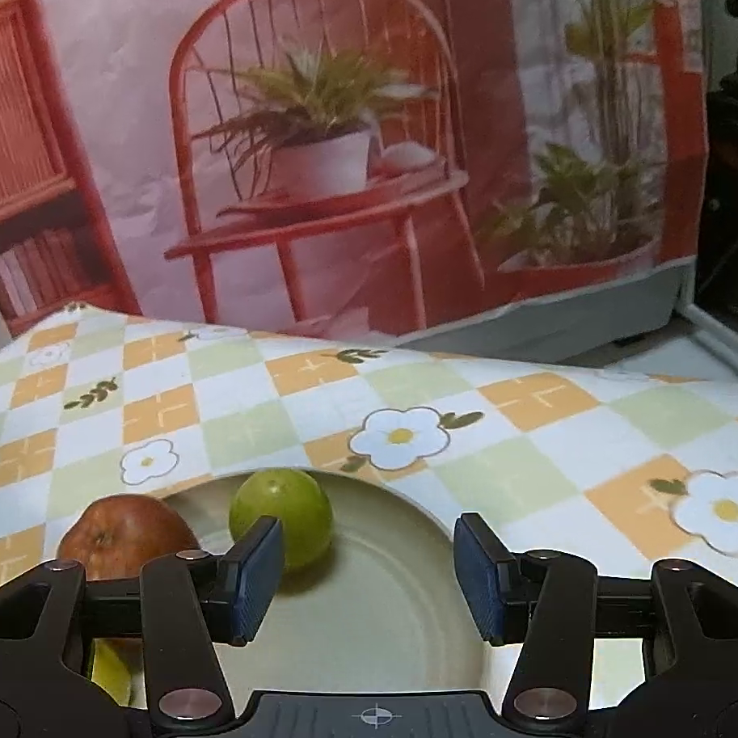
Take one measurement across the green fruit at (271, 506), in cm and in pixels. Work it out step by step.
Actual size ≈ 4.4 cm
Edge pixels: (241, 486), (329, 543)
Apparent size = √((329 − 241)² + (543 − 486)²) = 105 px
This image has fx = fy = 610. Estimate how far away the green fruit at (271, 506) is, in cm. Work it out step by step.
Depth = focal length × actual size ÷ apparent size = 610 × 4.4 ÷ 105 = 25.6 cm
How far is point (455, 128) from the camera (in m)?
0.838
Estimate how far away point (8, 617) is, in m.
0.071
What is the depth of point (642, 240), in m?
1.020
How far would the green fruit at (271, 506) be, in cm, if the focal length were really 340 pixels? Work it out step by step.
Depth = focal length × actual size ÷ apparent size = 340 × 4.4 ÷ 105 = 14.2 cm
